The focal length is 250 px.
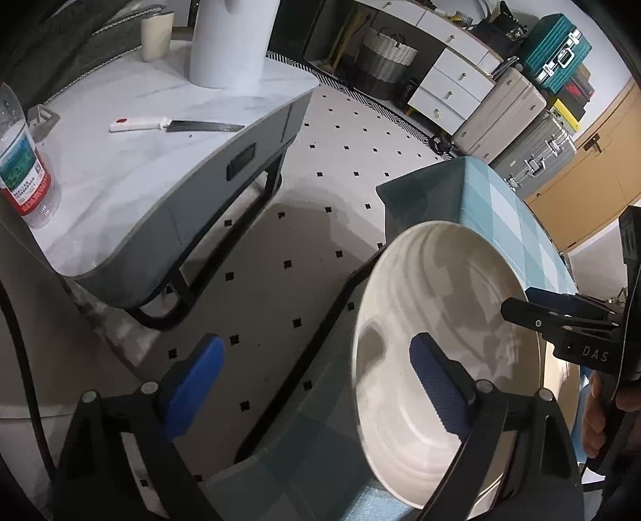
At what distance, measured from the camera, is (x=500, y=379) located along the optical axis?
0.480 ft

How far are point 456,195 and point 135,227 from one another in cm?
35.3

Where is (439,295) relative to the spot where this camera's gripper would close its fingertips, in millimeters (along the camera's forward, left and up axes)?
(27, -85, 15)

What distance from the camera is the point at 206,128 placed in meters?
0.272

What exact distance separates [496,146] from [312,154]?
1.168 meters

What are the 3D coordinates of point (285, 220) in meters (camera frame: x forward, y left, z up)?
(0.675, 0.091, 0.129)

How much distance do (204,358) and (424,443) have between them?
13.0 centimetres

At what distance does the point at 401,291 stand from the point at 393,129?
1.294m

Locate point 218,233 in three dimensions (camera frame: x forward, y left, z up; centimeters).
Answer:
(59.6, 25.5, 8.5)

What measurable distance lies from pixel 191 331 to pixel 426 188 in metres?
0.544

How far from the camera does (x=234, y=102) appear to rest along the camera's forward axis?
1.025 ft

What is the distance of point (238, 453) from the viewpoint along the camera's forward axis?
403 millimetres

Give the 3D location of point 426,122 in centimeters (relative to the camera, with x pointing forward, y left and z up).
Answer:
(127.2, -69.5, 92.1)

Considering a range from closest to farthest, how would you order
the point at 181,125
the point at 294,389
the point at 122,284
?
the point at 122,284
the point at 181,125
the point at 294,389

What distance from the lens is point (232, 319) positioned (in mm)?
526

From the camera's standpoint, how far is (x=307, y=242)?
0.669m

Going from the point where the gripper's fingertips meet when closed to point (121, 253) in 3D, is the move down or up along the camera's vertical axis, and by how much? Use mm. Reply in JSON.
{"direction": "up", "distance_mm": 48}

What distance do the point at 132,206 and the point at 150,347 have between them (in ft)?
1.251

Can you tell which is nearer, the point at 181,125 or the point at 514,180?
the point at 181,125

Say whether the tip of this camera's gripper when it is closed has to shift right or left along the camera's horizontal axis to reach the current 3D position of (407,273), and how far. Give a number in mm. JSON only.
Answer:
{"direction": "right", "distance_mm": 54}

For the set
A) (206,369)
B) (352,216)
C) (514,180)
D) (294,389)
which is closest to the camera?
(206,369)

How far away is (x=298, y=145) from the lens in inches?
32.59

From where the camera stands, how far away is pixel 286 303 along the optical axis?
0.582 meters

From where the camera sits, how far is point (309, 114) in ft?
3.102

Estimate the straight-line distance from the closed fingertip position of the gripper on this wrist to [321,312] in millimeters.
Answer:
478

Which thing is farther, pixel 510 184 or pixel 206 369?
pixel 510 184

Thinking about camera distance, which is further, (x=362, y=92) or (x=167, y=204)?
(x=362, y=92)
